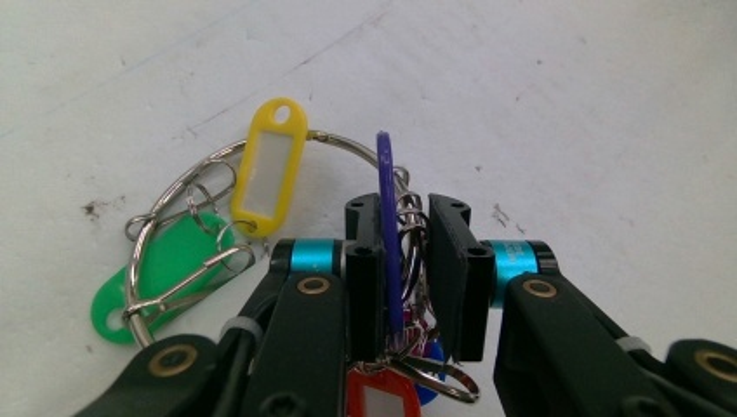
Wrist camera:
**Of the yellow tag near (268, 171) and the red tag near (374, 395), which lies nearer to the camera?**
The red tag.

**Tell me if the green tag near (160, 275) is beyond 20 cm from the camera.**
No.

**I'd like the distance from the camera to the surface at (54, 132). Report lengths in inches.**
5.0 in.

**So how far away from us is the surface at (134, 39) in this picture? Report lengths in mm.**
145 mm.

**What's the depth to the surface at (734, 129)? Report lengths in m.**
0.190 m.

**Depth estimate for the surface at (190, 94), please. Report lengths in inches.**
5.6 in.

